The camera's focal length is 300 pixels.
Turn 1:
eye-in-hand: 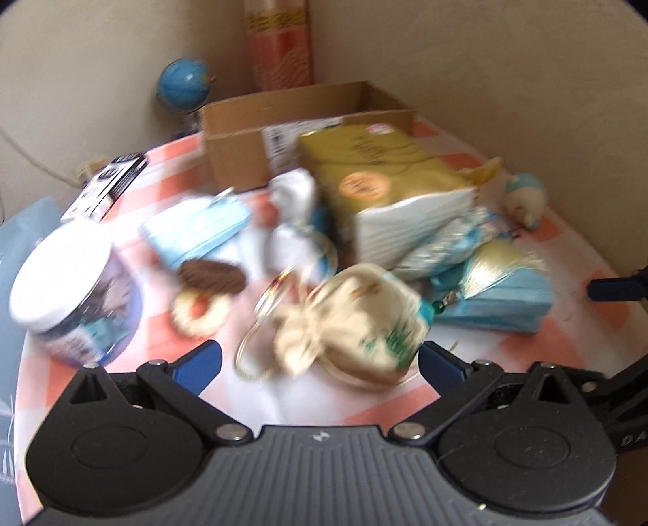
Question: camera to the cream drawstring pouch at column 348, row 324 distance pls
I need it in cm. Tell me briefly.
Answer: 14.6 cm or so.

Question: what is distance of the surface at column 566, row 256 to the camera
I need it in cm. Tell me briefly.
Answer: Depth: 21.4 cm.

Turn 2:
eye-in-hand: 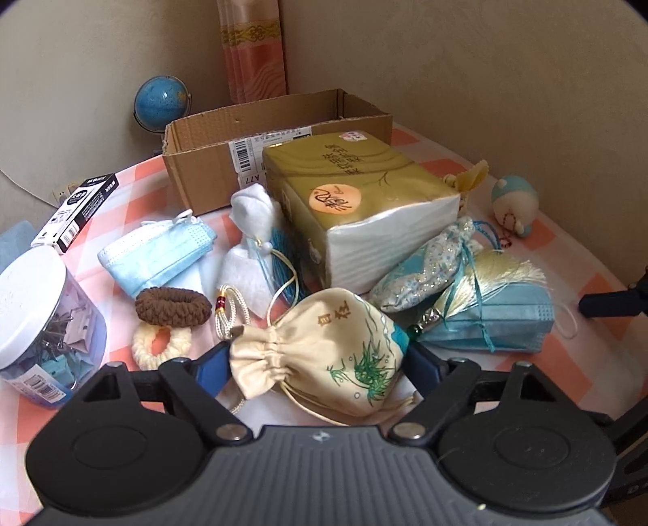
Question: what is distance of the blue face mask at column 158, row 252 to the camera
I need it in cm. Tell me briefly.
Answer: 19.0 cm from the camera.

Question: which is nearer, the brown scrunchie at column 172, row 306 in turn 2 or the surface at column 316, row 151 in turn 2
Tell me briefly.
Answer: The nearer one is the brown scrunchie at column 172, row 306 in turn 2.

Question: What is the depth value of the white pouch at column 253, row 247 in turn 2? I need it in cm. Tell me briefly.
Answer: Close to 19.3 cm.

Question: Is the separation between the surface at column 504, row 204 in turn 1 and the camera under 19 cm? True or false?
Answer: False.

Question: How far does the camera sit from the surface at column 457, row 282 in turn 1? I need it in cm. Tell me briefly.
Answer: Roughly 16.2 cm.

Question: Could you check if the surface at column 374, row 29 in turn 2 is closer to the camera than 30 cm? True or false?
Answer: False.

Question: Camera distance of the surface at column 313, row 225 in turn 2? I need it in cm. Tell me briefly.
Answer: It's about 16.4 cm away.

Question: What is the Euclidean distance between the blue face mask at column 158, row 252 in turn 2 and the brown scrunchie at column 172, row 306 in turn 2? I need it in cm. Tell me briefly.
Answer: I get 5.4 cm.

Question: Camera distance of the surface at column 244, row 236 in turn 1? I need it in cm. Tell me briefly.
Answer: It's about 25.1 cm away.

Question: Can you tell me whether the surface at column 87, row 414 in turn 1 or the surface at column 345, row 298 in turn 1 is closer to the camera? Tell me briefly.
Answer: The surface at column 87, row 414 in turn 1 is nearer.

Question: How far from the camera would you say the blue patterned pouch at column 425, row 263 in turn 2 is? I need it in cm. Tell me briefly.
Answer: It's roughly 15.1 cm from the lens.

